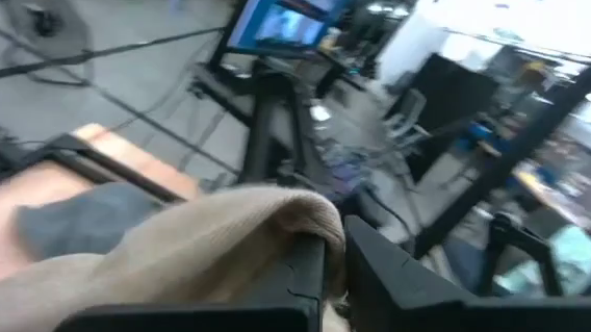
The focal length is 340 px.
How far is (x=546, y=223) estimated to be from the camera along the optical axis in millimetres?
2350

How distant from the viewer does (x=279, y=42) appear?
1199 mm

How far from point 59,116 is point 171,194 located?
5.937ft

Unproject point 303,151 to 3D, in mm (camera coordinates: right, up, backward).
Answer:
(13, 25, -572)

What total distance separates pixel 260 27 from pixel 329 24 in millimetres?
523

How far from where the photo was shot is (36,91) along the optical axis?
2131 mm

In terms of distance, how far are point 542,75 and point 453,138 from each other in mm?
1404

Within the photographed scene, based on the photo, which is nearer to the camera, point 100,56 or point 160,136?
point 160,136

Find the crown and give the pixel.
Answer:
(221, 236)

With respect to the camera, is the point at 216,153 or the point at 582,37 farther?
the point at 582,37

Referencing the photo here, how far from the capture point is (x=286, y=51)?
4.270ft

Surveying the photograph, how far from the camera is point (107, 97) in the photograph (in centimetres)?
251.3

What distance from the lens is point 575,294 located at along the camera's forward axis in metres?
2.00

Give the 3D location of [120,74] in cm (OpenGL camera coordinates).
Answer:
(-150.2, 78.5, -287.3)

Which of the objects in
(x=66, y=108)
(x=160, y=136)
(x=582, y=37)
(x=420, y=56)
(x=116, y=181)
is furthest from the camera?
(x=420, y=56)

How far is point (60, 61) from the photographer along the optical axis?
7.703ft

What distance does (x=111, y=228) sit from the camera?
0.54m

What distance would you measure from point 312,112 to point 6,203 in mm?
527
